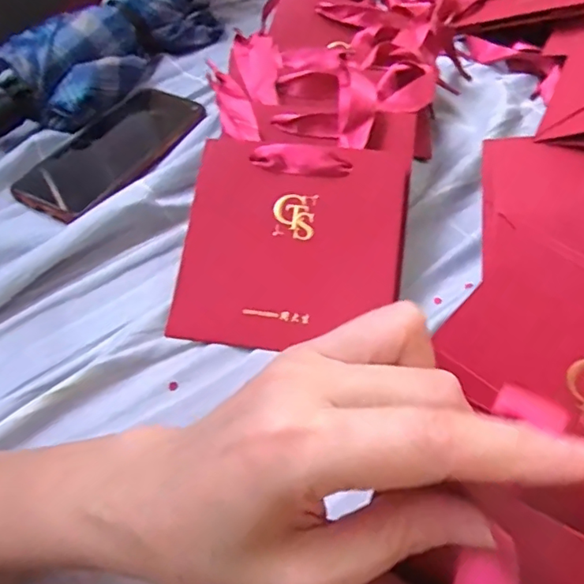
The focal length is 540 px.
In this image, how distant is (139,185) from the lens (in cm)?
40.6

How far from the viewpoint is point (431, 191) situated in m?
0.41

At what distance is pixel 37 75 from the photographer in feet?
1.51

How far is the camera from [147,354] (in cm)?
33.9

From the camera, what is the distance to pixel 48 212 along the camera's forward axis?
1.443 ft

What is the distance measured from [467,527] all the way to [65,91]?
473 mm

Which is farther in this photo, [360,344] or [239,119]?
[239,119]

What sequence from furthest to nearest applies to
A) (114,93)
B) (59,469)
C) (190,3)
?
(190,3), (114,93), (59,469)

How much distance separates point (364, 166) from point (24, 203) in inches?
10.51

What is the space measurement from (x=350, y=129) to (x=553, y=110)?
152 mm

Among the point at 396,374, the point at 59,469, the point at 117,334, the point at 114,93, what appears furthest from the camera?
the point at 114,93

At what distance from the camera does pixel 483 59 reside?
51.8cm

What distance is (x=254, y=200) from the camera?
0.36m

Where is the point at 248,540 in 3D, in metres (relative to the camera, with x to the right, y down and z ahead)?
(-0.011, 0.066, 0.148)

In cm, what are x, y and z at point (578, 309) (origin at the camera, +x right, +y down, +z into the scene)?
(13.5, 0.8, 24.6)

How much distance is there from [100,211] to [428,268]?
23.3cm

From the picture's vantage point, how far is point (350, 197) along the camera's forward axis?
13.82 inches

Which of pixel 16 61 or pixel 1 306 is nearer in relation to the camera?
pixel 1 306

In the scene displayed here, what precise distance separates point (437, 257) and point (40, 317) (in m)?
0.27

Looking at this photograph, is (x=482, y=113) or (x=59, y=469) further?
(x=482, y=113)

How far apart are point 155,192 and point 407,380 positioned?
0.995ft

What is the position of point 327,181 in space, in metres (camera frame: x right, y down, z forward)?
(0.024, -0.074, 0.355)

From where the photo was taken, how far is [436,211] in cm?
40.1
